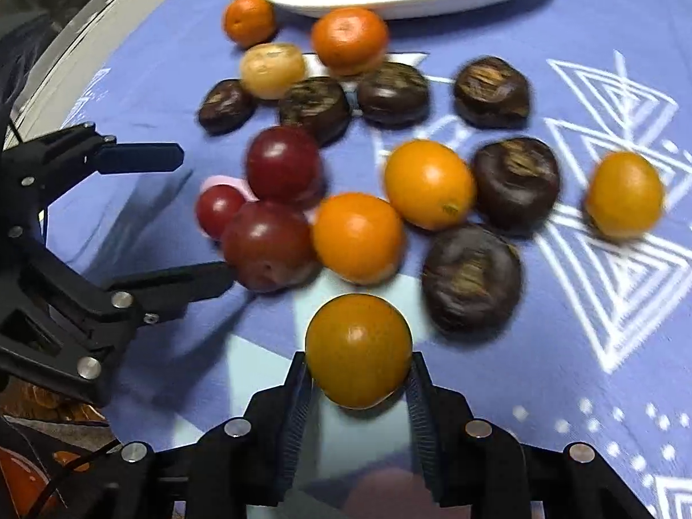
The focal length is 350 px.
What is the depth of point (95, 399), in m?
0.077
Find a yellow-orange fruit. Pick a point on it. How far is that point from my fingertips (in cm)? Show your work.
Where the fingertips would meet: at (362, 370), depth ≈ 12.9 cm
Yellow-orange fruit: at (358, 349), depth ≈ 10.2 cm
Ahead = object depth - fingertip depth = 10.2 - 12.9 = -2.7 cm
Right of the fingertips ≈ -0.1 cm
Down from the fingertips ≈ -1.4 cm
Total distance = sqrt(ahead^2 + right^2 + down^2) = sqrt((-2.7)^2 + (-0.1)^2 + (-1.4)^2) = 3.0 cm
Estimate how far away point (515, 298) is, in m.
0.114
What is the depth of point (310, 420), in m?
0.131
